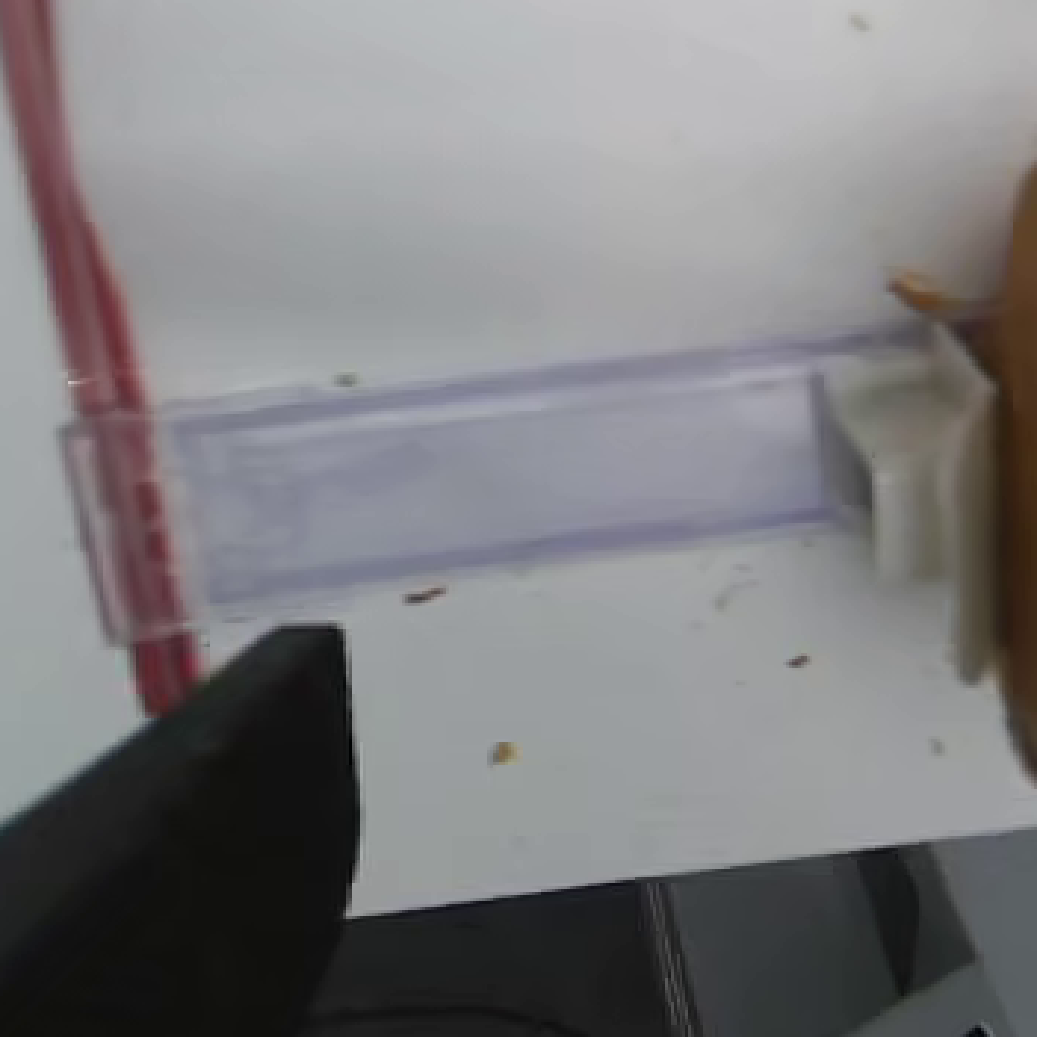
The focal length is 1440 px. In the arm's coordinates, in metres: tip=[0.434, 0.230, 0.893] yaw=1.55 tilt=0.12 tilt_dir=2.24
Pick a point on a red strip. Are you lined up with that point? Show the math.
Red strip: at (110, 367)
Spot straight below the gripper: (661, 340)
Offset right in the picture ≈ -0.088 m
Offset up in the picture ≈ -0.003 m
Picture right, in the arm's axes = (cos(yaw), sin(yaw)) = (cos(1.55), sin(1.55)) = (0.021, 1.000)
Picture up, in the arm's axes = (-sin(yaw), cos(yaw)) = (-1.000, 0.021)
Move = offset right × picture right + offset up × picture up = -0.088 × (0.021, 1.000) + (-0.003) × (-1.000, 0.021) = (0.001, -0.088) m
Target = tip + move = (0.434, 0.230) + (0.001, -0.088) = (0.435, 0.142) m
Distance to move = √(0.001² + (-0.088)²) = 0.088 m
Lined up (within 0.02 m)? 0.088 ≥ 0.02, so no
